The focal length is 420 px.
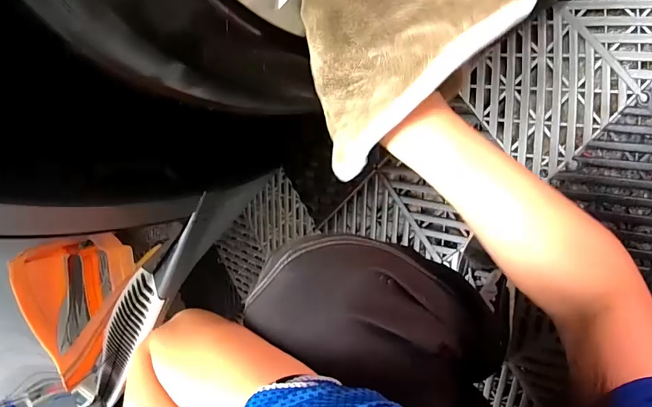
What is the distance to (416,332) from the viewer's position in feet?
0.84

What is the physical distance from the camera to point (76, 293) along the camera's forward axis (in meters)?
1.00

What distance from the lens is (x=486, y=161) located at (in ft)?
0.93

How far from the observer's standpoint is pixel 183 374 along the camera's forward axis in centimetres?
24.3

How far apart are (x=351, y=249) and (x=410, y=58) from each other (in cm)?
13.0

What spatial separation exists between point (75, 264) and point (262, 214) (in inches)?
23.65

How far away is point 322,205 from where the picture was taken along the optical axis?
84.8cm

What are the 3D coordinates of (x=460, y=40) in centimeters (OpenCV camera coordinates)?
(8.1, -9.7, 23.1)

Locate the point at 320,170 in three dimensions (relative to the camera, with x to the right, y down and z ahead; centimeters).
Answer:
(-1.2, -6.4, 82.5)

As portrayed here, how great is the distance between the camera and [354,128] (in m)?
0.28

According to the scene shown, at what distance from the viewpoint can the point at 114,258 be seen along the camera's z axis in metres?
0.98

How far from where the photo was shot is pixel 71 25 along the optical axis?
171 mm

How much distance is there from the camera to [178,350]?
0.824ft

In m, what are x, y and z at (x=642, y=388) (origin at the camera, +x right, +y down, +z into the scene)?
(0.170, 0.114, 0.171)

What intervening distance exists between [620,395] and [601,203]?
396 millimetres
